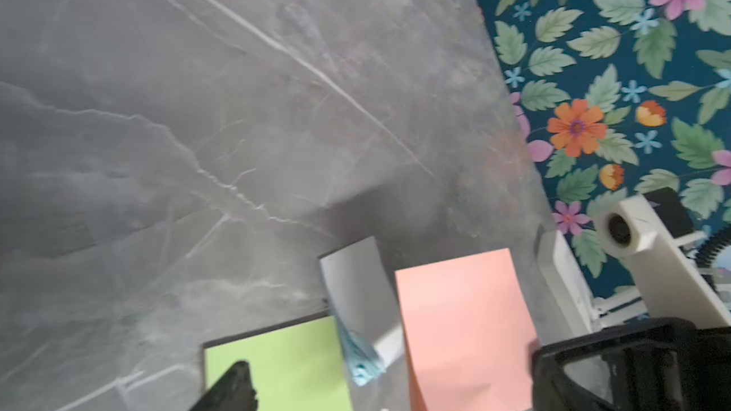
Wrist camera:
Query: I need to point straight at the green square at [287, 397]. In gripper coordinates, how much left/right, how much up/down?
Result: 5.7 centimeters to the left, then 9.6 centimeters down
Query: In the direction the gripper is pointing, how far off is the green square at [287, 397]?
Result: 5.8 centimeters
